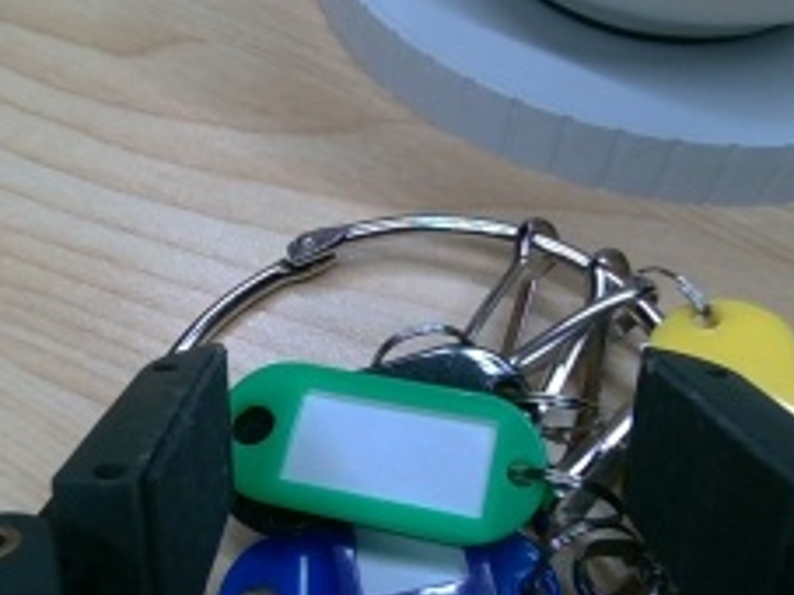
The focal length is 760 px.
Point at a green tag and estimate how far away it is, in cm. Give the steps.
Pixel: (410, 456)
Opposite edges: (373, 526), (400, 378)
Size in pixels = sqrt((400 - 373)^2 + (526 - 378)^2) = 150 px
True size ≈ 2.2 cm
Distance from the camera = focal length * true size / size in pixels = 760 * 2.2 / 150 = 11.1 cm
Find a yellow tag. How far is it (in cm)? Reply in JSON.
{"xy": [750, 341], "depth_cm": 10.8}
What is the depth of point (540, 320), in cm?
13.5
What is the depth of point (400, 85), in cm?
15.9
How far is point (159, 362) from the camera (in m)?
0.091
